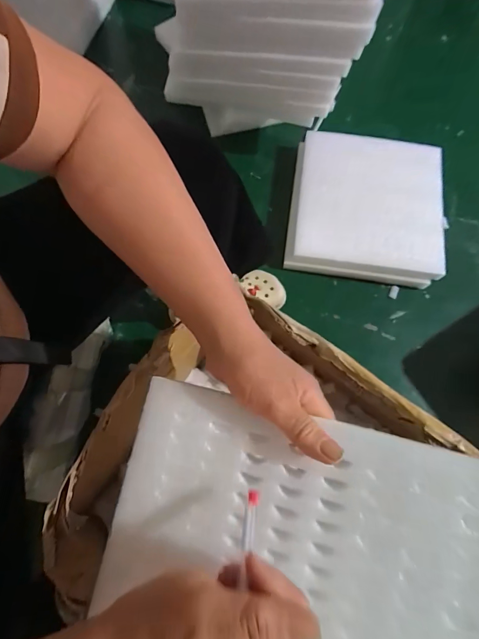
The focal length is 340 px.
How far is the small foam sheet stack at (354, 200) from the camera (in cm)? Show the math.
Endpoints: (289, 212), (443, 211)
Actual span ≈ 36.7 cm
Apparent span = √((443 - 289)² + (212 - 211)²) = 154 px
Depth = focal length · actual span / apparent span = 340 · 36.7 / 154 = 81.0 cm
